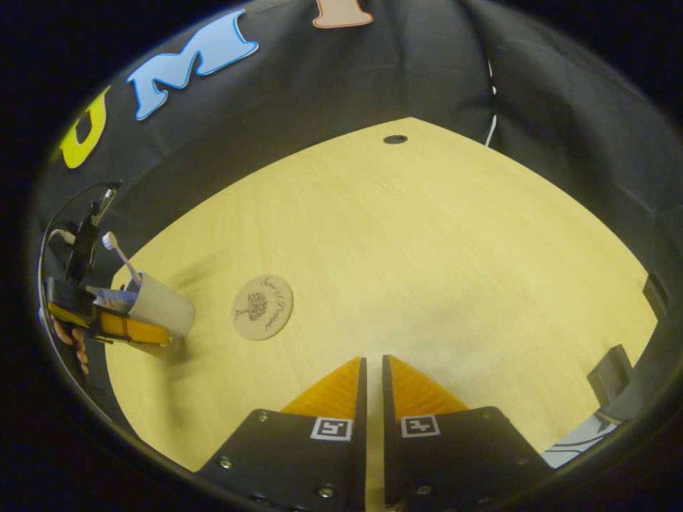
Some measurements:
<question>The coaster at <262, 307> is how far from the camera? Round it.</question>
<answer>about 0.26 m</answer>
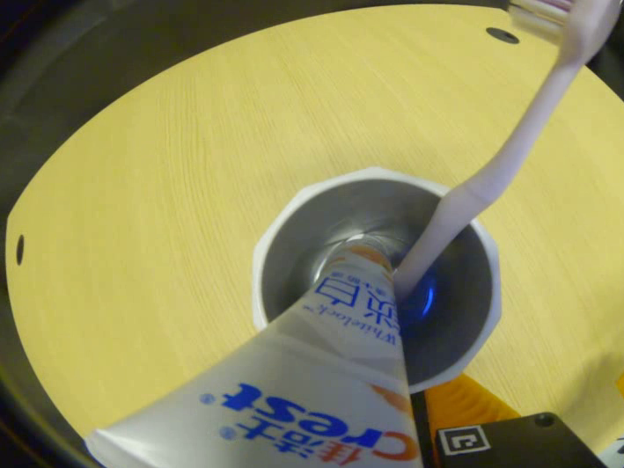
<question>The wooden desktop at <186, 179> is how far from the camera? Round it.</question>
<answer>about 0.24 m</answer>
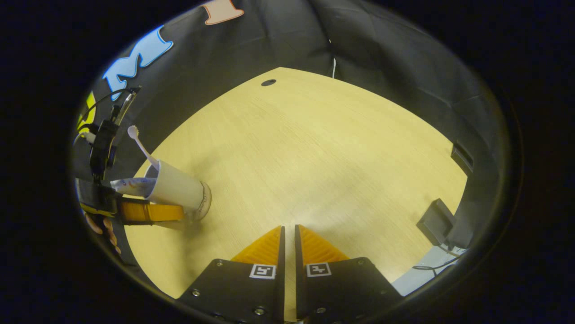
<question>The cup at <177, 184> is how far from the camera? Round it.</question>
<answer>about 0.17 m</answer>
